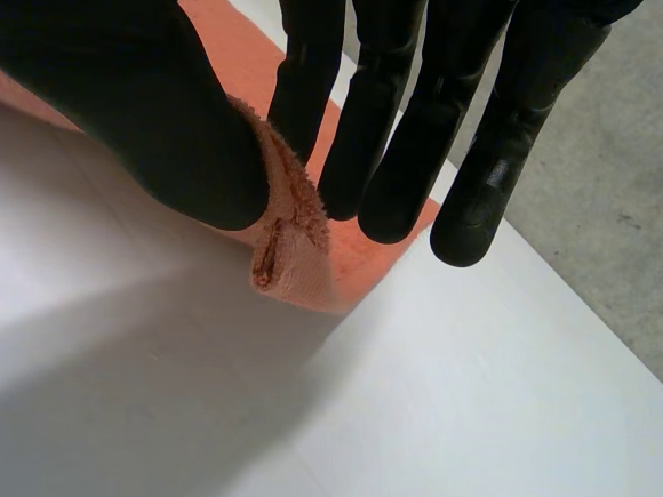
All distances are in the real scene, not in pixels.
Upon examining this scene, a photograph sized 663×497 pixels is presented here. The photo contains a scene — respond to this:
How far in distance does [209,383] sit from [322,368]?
0.062 meters

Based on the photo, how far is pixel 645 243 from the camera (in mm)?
570

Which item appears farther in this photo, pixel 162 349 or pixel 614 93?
pixel 614 93

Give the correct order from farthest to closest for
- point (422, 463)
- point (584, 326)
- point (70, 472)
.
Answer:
1. point (584, 326)
2. point (422, 463)
3. point (70, 472)

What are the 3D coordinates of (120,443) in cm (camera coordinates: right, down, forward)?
(-6.9, 6.4, 14.3)

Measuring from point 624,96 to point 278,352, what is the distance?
1.822ft

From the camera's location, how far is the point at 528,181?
0.619 m

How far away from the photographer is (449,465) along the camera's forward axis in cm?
23.2

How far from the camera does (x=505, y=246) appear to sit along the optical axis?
542 millimetres

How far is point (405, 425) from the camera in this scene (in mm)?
230

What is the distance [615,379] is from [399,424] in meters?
0.361

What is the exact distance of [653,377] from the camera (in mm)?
575

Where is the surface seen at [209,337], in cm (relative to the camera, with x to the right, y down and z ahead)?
(-5.1, 3.8, 18.9)

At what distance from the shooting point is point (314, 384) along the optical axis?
0.688ft

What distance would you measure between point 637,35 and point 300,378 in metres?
0.575

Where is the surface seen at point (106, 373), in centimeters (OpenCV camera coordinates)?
(-7.9, 4.4, 15.4)

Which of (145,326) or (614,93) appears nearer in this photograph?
(145,326)

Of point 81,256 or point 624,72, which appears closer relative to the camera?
point 81,256

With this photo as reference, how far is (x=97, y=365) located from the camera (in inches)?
6.07

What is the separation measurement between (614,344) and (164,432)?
0.578m

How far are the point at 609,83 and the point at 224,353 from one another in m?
0.579

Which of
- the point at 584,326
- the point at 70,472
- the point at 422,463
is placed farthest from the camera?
the point at 584,326

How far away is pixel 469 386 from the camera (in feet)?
0.944
